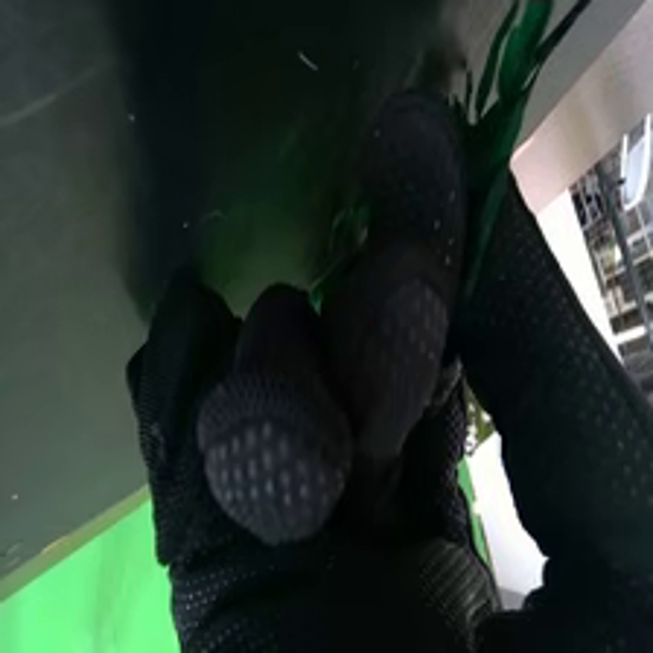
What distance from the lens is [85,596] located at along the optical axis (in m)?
1.01

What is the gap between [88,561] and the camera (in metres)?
1.02

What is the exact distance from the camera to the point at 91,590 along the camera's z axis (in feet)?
3.31

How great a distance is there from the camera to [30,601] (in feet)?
3.26
